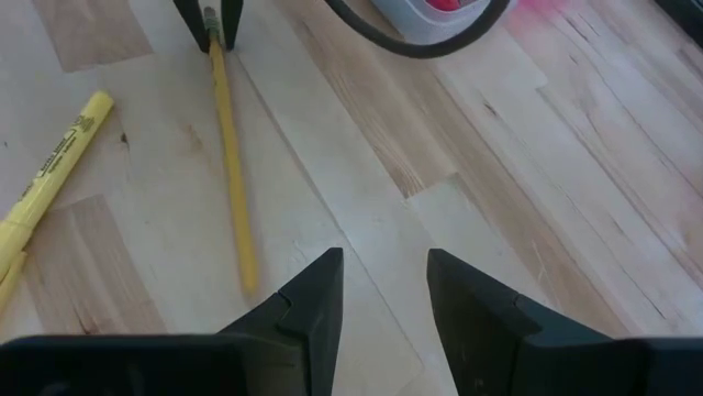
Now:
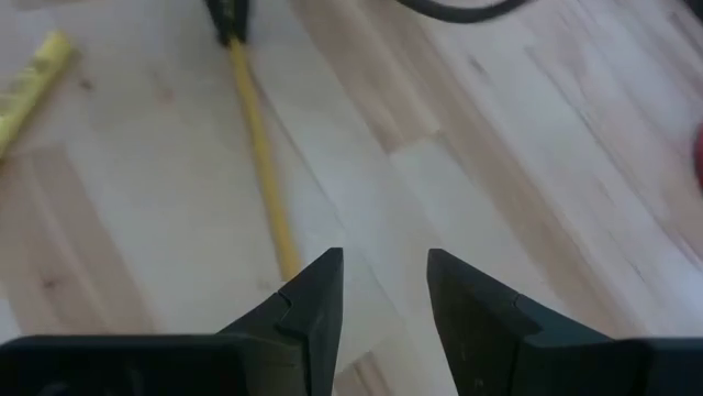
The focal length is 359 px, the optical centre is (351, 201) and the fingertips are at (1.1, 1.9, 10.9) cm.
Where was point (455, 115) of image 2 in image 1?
[470, 158]
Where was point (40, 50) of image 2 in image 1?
[85, 109]
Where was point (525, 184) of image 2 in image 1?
[539, 220]
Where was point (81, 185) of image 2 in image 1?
[118, 234]
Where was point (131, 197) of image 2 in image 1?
[163, 244]
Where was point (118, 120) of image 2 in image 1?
[152, 171]
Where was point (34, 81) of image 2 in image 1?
[79, 138]
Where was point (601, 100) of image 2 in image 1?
[611, 135]
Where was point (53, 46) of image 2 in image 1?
[97, 105]
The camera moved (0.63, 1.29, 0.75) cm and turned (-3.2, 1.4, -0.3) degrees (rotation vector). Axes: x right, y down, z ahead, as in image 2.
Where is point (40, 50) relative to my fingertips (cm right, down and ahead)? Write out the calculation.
Match in image 1: (85, 109)
Lens distortion: small
Without the rotation = (85, 109) rotated by (3.2, -1.4, 0.3) degrees = (67, 84)
Disparity in y = 84 - 50 = 34 px
Pixels from centre = 84 - 201 = -117 px
Depth = (focal length * move down - pixels from centre * move ahead) / disparity = (359 * 1.29 - (-117) * 0.75) / 34 = (463.11 - (-87.75)) / 34 = 550.86 / 34 = 16.2 cm
Right of the camera ≈ -14.3 cm
Down from the camera ≈ -6.9 cm
Offset = (right, down, depth) - fingertips = (-14.3, -6.9, 16.2) - (1.1, 1.9, 10.9) = (-15.4, -8.8, 5.3) cm
Between the fingers? no
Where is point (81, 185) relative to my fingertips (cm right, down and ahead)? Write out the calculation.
Match in image 1: (118, 234)
Lens distortion: small
Without the rotation = (118, 234) rotated by (3.2, -1.4, 0.3) degrees = (106, 213)
Disparity in y = 213 - 185 = 28 px
Pixels from centre = 213 - 201 = 12 px
Depth = (focal length * move down - pixels from centre * move ahead) / disparity = (359 * 1.29 - 12 * 0.75) / 28 = (463.11 - 9) / 28 = 454.11 / 28 = 16.2 cm
Right of the camera ≈ -12.4 cm
Down from the camera ≈ -0.7 cm
Offset = (right, down, depth) - fingertips = (-12.4, -0.7, 16.2) - (1.1, 1.9, 10.9) = (-13.5, -2.6, 5.3) cm
Between the fingers? no
